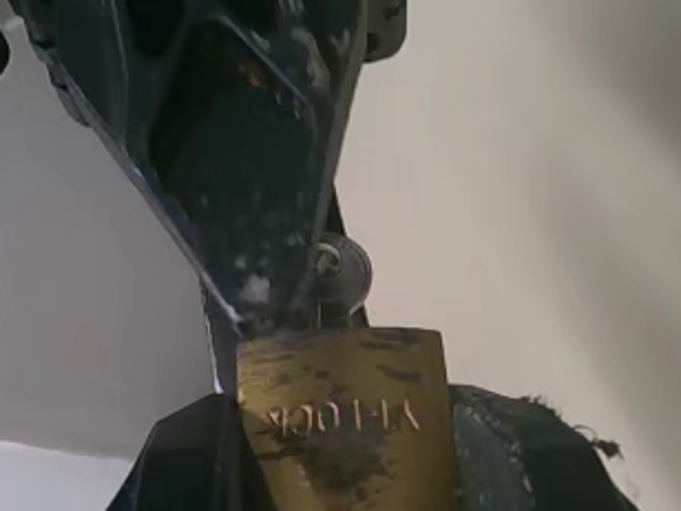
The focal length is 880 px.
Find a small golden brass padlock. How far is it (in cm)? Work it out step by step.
Pixel: (346, 410)
Endpoints: (250, 445), (449, 434)
Size in pixels = √((449 − 250)² + (445 − 434)²) = 199 px
Physical size ≈ 2.1 cm
Distance from the camera = focal length × physical size / size in pixels = 880 × 2.1 / 199 = 9.3 cm
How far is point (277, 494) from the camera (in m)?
0.090
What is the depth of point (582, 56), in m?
0.301
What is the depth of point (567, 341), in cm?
28.4
